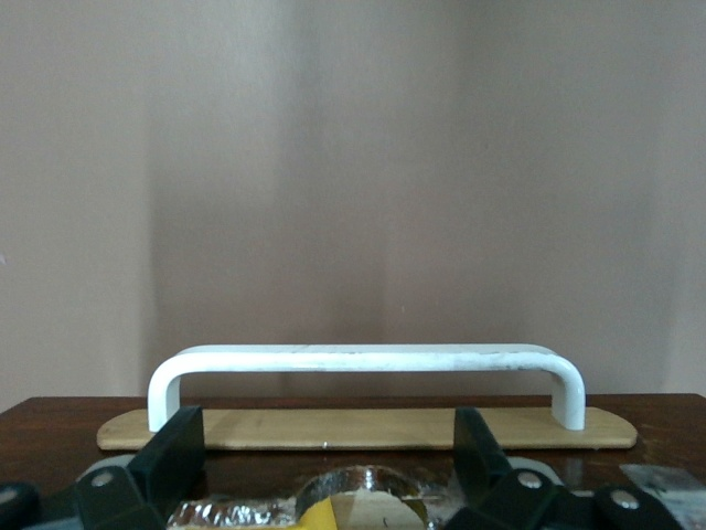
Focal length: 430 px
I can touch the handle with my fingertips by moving 0 centimetres to the right, 3 centimetres up and 1 centimetre forward.
